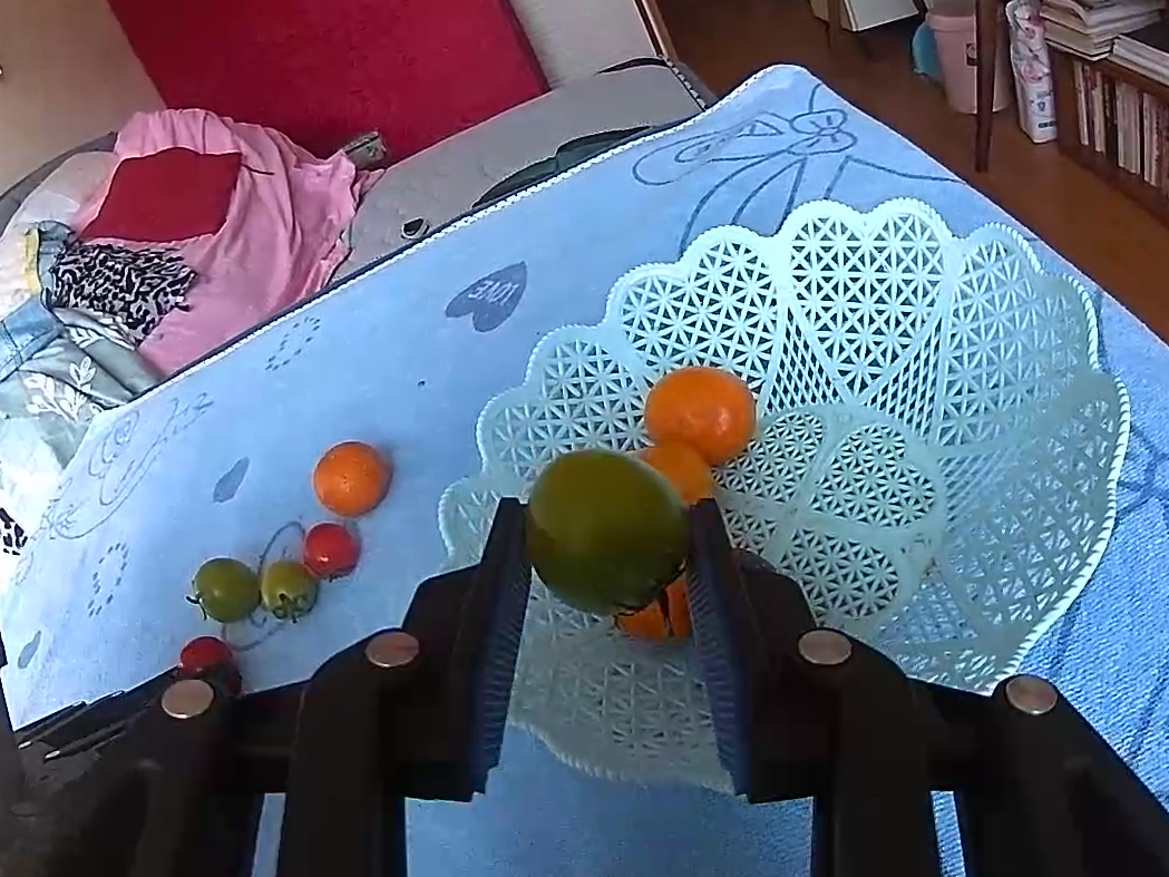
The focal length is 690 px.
The real width of the green fruit @ (607, 530) is roughly 1.0 in.
Ranking the pale lattice basket @ (967, 400) and the green fruit @ (607, 530) by depth, the farther comes out as the pale lattice basket.
